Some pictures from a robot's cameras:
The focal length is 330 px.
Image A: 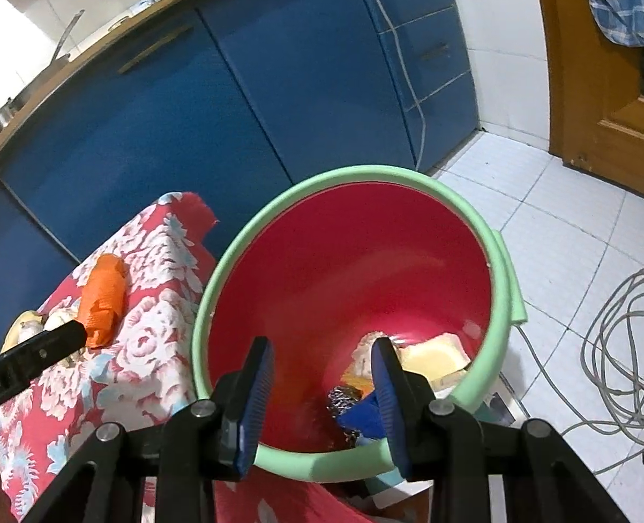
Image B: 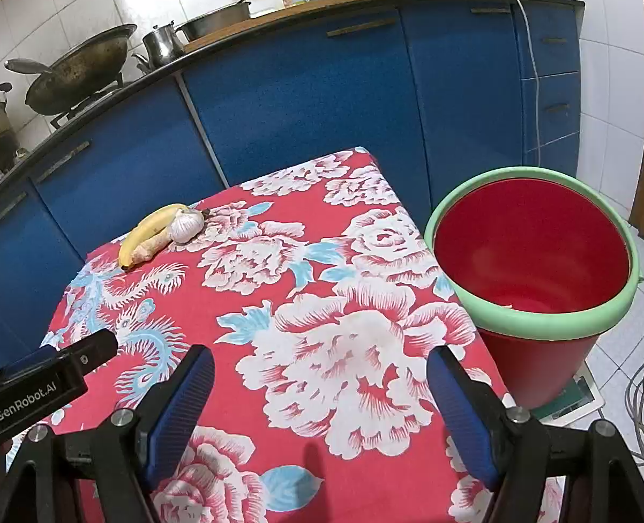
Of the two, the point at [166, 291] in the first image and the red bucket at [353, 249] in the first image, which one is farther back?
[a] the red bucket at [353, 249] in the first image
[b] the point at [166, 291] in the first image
a
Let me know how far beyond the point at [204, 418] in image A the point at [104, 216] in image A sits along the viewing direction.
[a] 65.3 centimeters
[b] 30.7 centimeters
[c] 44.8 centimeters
c
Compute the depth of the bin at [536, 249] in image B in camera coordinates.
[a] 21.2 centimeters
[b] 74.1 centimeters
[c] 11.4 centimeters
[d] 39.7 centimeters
d
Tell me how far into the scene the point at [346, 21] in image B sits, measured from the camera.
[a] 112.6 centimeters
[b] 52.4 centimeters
b
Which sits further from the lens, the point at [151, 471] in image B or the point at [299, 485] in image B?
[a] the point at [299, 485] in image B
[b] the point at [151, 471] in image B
a
